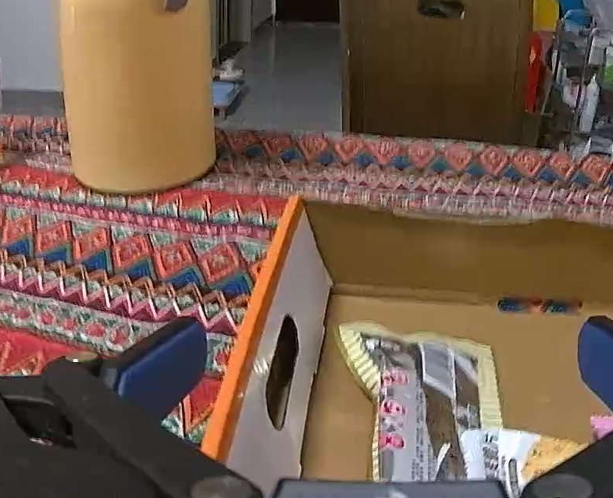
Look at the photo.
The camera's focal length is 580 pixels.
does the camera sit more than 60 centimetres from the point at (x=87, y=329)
No.
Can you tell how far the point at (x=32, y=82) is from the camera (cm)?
279.0 centimetres.
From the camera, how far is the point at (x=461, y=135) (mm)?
1108 millimetres.
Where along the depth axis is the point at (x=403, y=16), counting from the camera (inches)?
39.4 inches.
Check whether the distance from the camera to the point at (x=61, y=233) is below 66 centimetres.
Yes.
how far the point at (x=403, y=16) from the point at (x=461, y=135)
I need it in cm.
26.4 centimetres.
